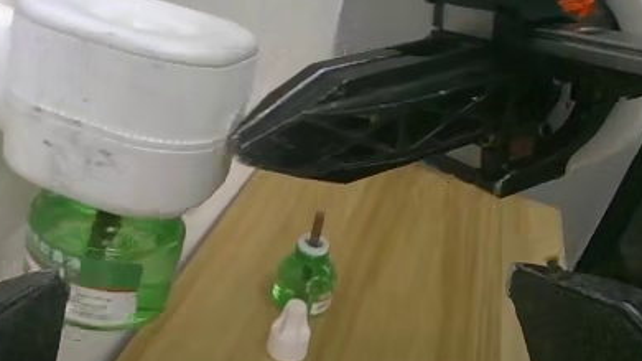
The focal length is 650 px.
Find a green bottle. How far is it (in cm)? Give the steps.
Location: (116, 259)
Opposite edges: (27, 251), (172, 281)
Size in the image = √((172 - 27)² + (281 - 251)²) = 148 px
Real size ≈ 4.0 cm
Depth = focal length · real size / size in the image = 650 · 4.0 / 148 = 17.6 cm
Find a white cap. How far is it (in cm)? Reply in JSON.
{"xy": [292, 333], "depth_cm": 39.3}
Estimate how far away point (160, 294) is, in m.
0.182
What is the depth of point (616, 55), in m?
0.153
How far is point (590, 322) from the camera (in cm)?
8.2
